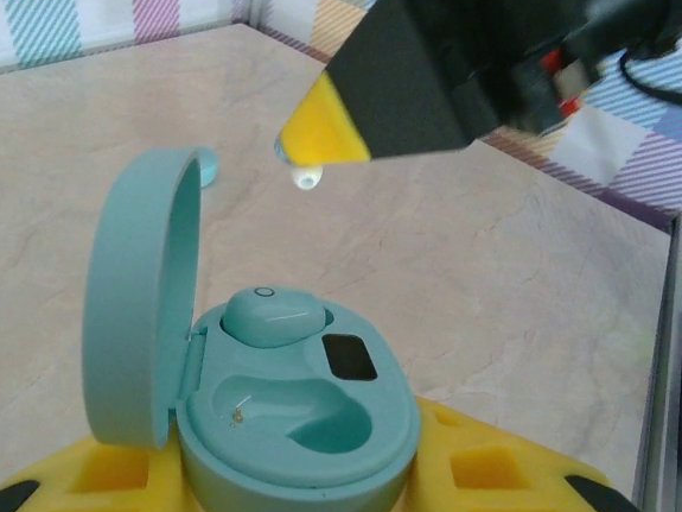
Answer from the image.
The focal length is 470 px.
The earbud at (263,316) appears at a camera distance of 9 centimeters.
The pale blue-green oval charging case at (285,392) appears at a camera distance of 8 centimeters.
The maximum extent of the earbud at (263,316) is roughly 2 centimeters.
